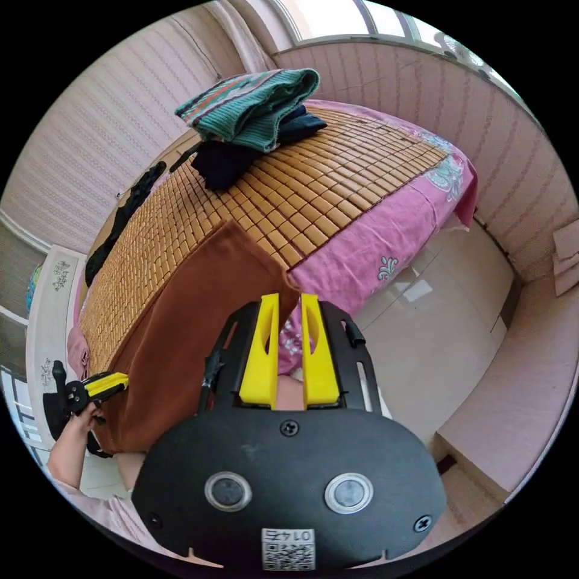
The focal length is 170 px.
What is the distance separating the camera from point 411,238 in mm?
222

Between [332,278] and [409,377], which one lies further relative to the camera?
[409,377]

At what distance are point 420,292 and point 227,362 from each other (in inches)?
31.94

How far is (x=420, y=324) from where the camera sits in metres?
0.584

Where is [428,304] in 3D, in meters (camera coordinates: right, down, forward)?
(0.603, 0.038, 0.594)

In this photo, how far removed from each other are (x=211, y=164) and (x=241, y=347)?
1.426ft

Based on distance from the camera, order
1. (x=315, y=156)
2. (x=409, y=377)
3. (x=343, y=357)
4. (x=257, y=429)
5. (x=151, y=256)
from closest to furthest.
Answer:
(x=257, y=429) < (x=343, y=357) < (x=315, y=156) < (x=151, y=256) < (x=409, y=377)

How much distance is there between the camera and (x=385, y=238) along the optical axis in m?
0.217

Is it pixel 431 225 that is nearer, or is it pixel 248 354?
pixel 248 354

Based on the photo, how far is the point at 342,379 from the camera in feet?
0.207

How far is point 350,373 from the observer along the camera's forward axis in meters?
0.066

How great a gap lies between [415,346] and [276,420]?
75.6cm

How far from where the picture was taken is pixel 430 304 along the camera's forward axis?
0.590 m

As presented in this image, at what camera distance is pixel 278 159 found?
322 mm

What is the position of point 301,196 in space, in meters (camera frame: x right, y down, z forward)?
(0.020, -0.173, 0.268)

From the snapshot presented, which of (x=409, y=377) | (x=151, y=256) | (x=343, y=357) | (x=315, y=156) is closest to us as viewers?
(x=343, y=357)

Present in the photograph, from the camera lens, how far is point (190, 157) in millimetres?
549

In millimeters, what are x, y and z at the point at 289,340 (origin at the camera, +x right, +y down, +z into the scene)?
(-2, 63, 232)

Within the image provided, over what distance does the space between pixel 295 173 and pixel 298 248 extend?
0.181 m

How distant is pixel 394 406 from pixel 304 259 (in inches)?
27.61

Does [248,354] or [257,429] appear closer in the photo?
[257,429]

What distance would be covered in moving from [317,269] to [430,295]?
692mm

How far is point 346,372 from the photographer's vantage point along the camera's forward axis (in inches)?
2.59
